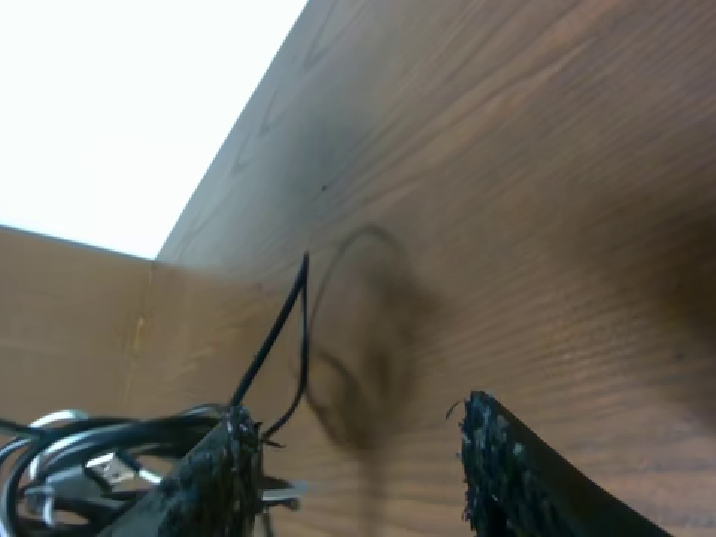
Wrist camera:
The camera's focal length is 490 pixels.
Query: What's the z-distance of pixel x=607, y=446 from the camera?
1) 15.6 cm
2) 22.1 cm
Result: 1) 15.6 cm
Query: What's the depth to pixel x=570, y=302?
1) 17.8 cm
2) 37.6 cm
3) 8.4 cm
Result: 1) 17.8 cm
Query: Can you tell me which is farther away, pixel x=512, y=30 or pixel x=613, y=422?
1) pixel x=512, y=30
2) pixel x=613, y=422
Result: 1) pixel x=512, y=30
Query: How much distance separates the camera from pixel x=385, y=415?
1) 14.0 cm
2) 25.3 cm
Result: 2) 25.3 cm
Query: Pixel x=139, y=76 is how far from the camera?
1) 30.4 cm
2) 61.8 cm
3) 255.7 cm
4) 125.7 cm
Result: 2) 61.8 cm
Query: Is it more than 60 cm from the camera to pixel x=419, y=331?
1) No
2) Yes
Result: 1) No
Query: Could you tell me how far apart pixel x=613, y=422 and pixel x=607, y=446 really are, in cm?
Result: 0.8 cm
